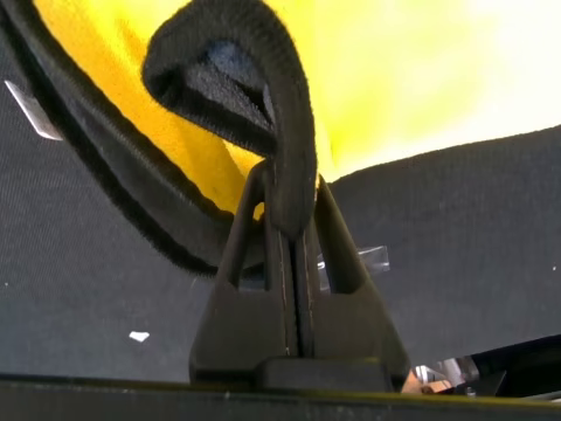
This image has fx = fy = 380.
I'd like to know which is nearer the camera: pixel column 511, row 292 or the yellow towel at column 416, row 81.
The yellow towel at column 416, row 81
Guess how far pixel column 127, row 352 is from the lens.
31.2 cm
Depth of pixel column 0, row 160 from the viewer?
21.6 cm
Would you say pixel column 77, row 193 or pixel column 537, row 43 is farther from the camera?
Pixel column 77, row 193
How far is the yellow towel at column 416, row 81 away from pixel column 126, row 329?
27.1 cm
